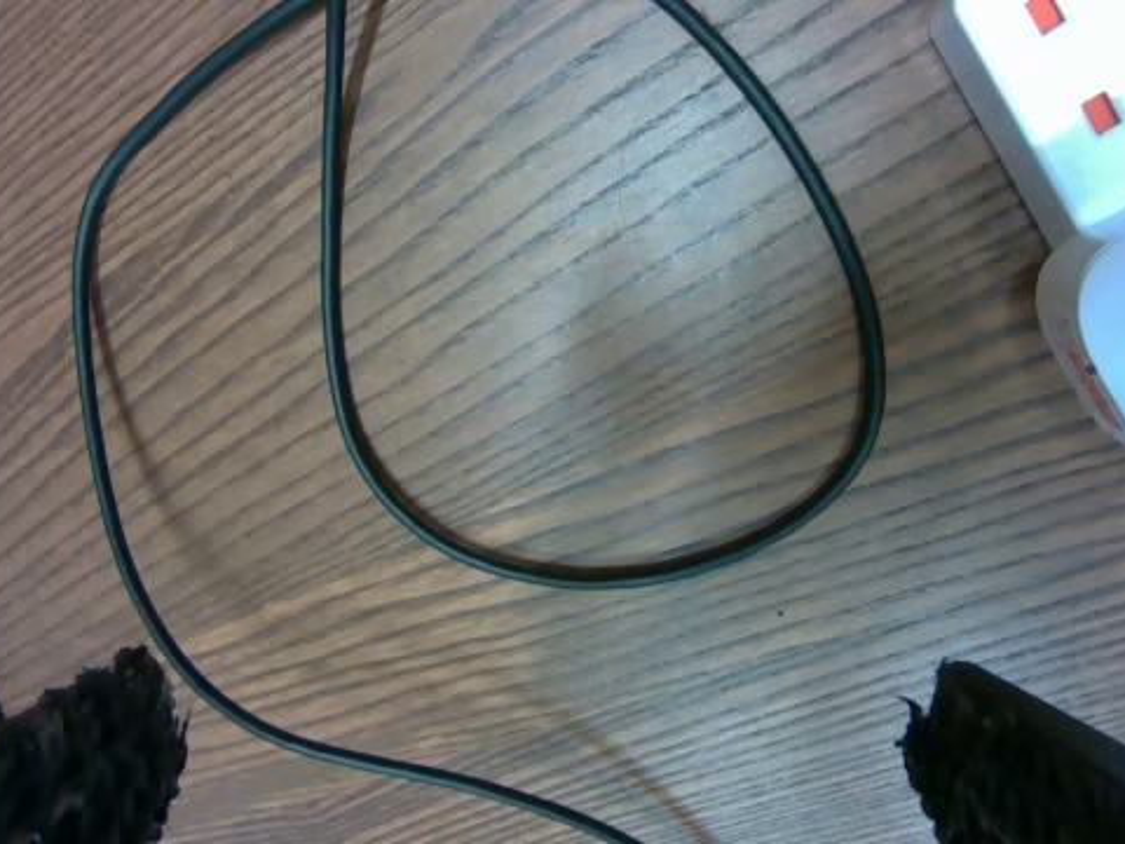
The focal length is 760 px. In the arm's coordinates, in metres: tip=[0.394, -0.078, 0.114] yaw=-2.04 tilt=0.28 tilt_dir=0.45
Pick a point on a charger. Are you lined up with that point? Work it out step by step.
Charger: pixel (594, 573)
Where the gripper would land: (663, 436)
Offset right in the picture ≈ -0.019 m
Offset up in the picture ≈ -0.043 m
Picture right, in the arm's axes = (cos(yaw), sin(yaw)) = (cos(-2.04), sin(-2.04)) = (-0.452, -0.892)
Picture up, in the arm's axes = (-sin(yaw), cos(yaw)) = (0.892, -0.452)
Move = offset right × picture right + offset up × picture up = -0.019 × (-0.452, -0.892) + (-0.043) × (0.892, -0.452) = (-0.030, 0.036) m
Target = tip + move = (0.394, -0.078) + (-0.030, 0.036) = (0.364, -0.042) m
Length of the move = √((-0.030)² + 0.036²) = 0.047 m
Lined up (within 0.02 m)? 0.047 ≥ 0.02, so no
